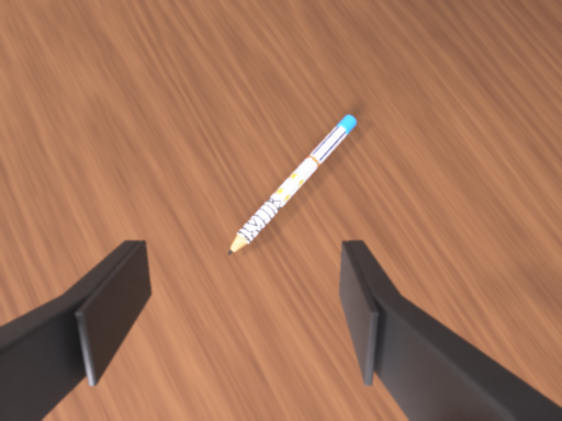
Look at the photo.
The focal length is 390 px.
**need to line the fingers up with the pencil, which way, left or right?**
Right

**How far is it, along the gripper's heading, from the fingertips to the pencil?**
11.8 cm

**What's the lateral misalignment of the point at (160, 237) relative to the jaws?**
5.6 cm to the left

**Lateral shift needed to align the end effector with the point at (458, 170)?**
12.8 cm to the right

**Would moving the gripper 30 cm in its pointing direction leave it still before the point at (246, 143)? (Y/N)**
N

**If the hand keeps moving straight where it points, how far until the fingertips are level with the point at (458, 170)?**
14.7 cm

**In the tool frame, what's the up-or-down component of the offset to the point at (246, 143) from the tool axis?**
1.7 cm up

